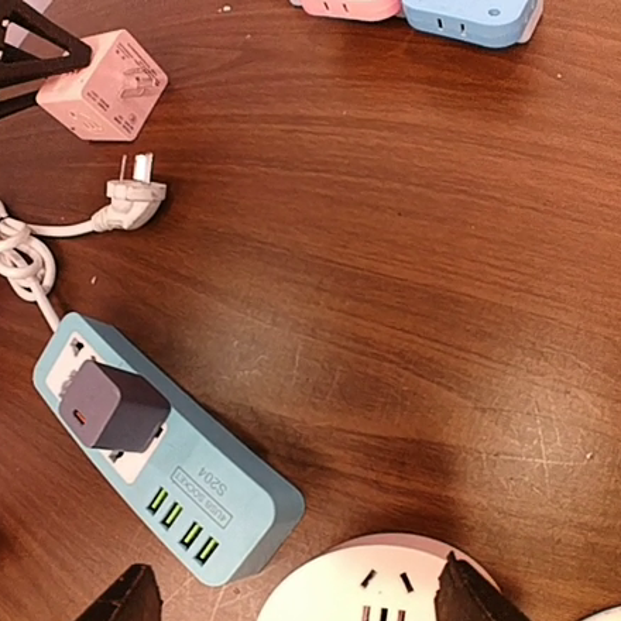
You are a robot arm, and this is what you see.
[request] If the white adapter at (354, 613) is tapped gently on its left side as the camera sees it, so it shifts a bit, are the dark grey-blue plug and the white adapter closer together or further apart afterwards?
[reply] further apart
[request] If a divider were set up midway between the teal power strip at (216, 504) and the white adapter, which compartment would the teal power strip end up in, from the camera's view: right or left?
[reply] left
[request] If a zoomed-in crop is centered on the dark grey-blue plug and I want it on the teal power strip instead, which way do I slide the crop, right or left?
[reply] right
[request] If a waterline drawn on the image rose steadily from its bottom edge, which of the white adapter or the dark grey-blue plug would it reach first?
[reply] the white adapter
